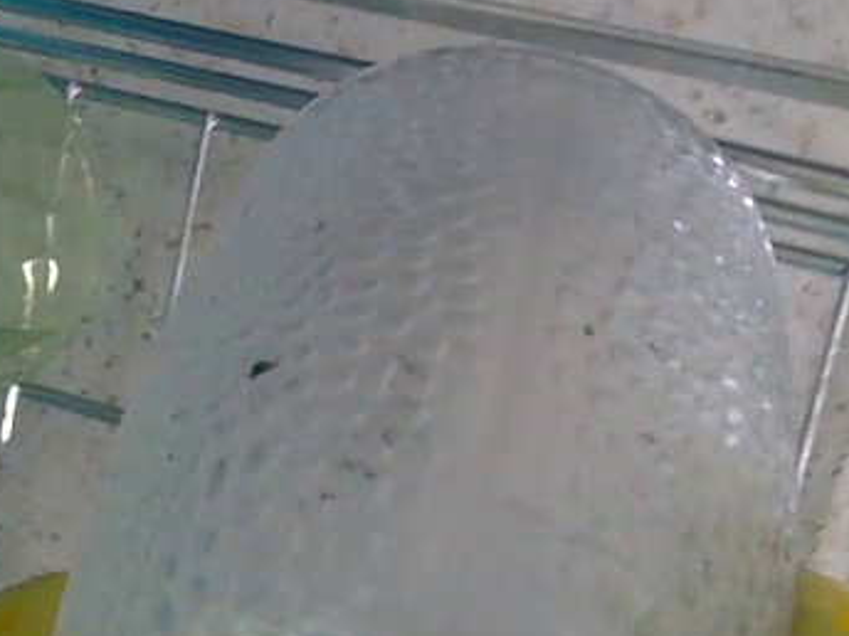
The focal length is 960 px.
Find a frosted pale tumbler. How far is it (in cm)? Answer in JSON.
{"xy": [428, 610], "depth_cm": 5.7}
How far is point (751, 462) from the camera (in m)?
0.076
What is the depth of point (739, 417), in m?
0.077
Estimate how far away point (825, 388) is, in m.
0.189
